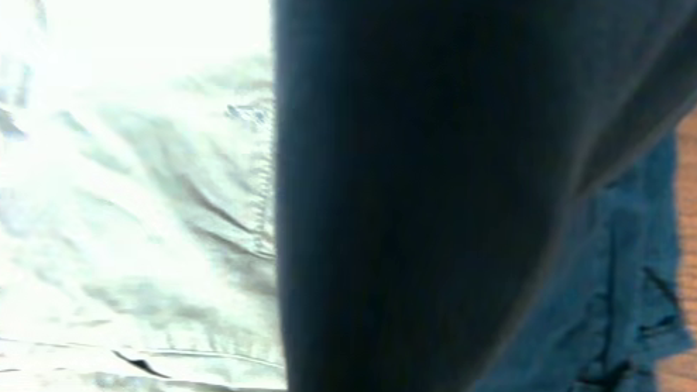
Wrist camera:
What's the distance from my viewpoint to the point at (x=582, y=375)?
About 0.227 m.
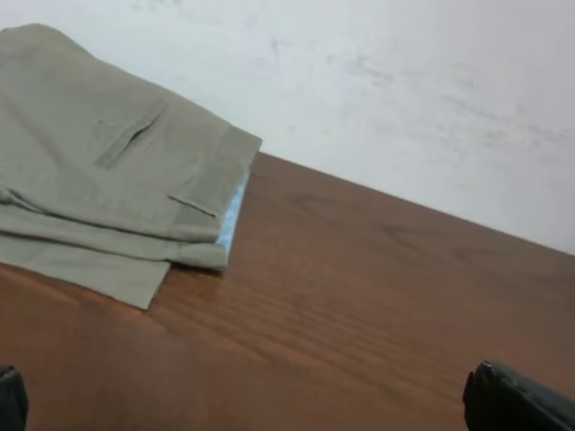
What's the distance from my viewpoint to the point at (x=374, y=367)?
About 0.353 m.
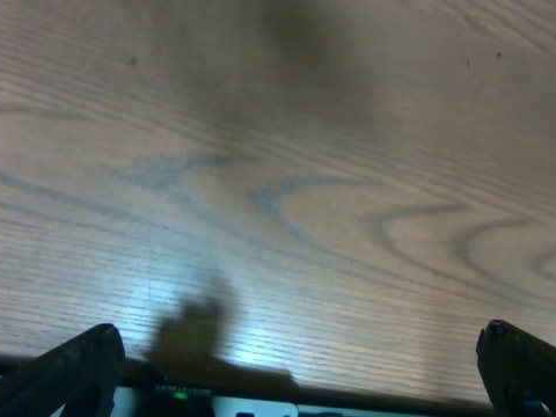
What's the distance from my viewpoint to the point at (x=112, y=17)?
About 0.320 m.
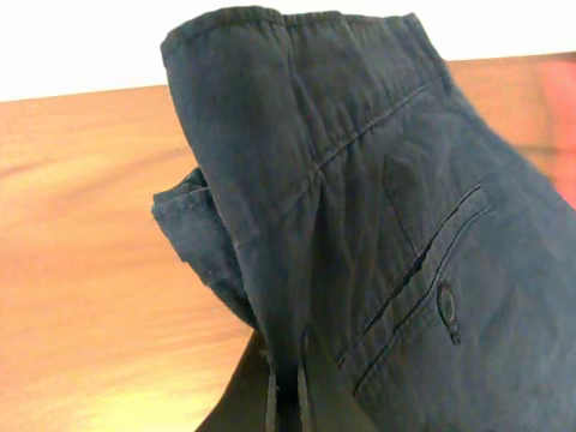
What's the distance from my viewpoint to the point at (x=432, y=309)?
About 0.234 m.
